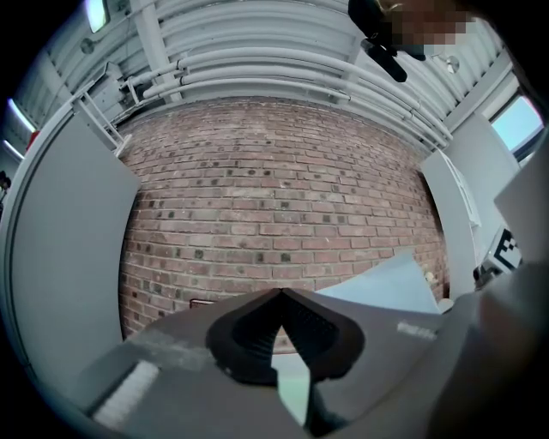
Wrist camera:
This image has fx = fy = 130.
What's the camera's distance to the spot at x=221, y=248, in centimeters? 49.7 centimeters
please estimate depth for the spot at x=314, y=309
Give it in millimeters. 69 millimeters
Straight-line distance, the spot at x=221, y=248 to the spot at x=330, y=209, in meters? 0.518 meters
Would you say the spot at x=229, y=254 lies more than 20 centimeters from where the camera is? yes
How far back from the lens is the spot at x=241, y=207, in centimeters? 55.5 centimeters
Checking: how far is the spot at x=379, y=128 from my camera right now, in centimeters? 96.0 centimeters
